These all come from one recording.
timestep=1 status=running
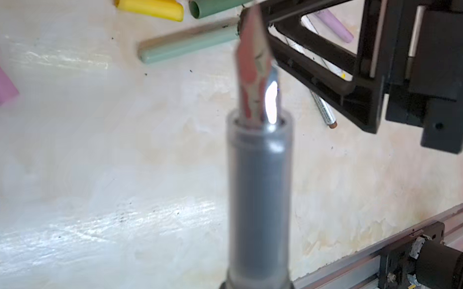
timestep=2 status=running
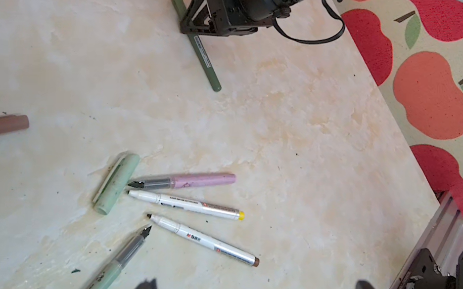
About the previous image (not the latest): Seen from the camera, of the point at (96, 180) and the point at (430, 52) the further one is the point at (96, 180).
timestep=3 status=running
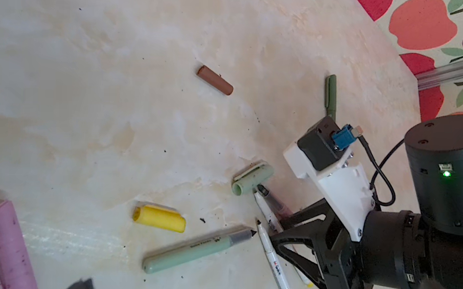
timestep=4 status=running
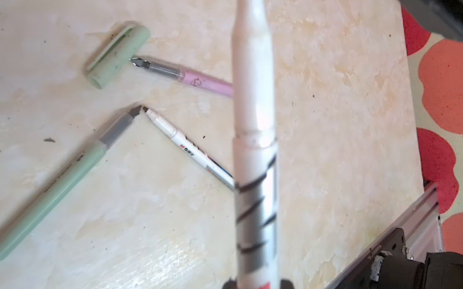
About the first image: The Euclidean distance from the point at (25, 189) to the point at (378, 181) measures 38.2 cm.
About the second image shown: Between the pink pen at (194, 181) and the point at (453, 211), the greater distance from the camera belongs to the point at (453, 211).
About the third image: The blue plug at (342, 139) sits 28.3 cm from the camera.
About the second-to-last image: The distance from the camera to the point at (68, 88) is 24.0 cm.
